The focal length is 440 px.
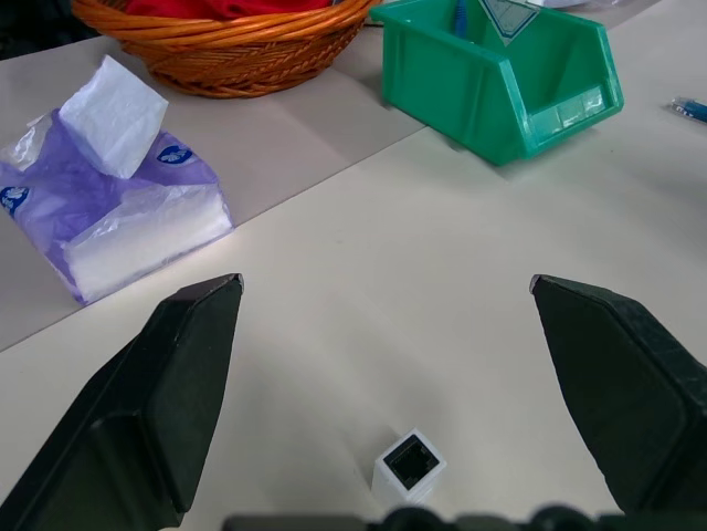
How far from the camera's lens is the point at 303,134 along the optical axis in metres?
0.342

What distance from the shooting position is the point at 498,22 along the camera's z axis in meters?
0.364

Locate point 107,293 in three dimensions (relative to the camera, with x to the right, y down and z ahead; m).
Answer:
(-0.132, 0.014, 0.231)

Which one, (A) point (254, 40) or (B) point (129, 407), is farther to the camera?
(A) point (254, 40)

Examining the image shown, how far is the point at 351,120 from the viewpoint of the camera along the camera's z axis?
1.172 feet

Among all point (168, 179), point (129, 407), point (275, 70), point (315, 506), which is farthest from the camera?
point (275, 70)

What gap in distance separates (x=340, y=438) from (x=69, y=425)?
0.138 metres

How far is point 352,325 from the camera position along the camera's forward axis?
222mm

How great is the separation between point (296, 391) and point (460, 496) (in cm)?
8.0

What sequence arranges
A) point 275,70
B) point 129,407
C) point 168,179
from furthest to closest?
point 275,70
point 168,179
point 129,407

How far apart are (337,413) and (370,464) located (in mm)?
26

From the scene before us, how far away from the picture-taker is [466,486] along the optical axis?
168 mm

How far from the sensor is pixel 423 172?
0.309 m

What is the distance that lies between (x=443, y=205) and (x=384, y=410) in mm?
147

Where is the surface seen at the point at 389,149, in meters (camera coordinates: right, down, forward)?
(0.027, -0.088, 0.329)

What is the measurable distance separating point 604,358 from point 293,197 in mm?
243

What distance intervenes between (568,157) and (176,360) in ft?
1.055

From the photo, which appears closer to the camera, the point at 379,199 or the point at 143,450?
the point at 143,450

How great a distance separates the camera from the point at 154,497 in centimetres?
6.6

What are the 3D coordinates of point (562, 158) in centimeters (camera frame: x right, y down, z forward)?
(15.1, -7.8, 31.3)

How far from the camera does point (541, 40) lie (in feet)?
1.132

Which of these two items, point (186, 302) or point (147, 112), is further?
point (147, 112)

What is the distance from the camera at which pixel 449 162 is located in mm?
316
